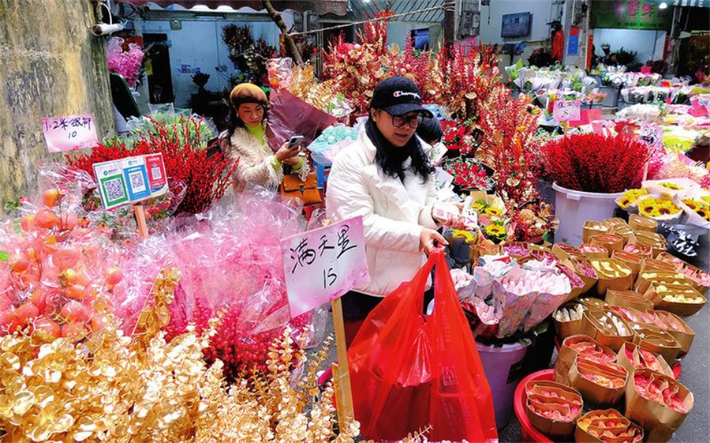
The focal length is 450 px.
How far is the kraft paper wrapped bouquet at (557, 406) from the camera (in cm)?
161.3
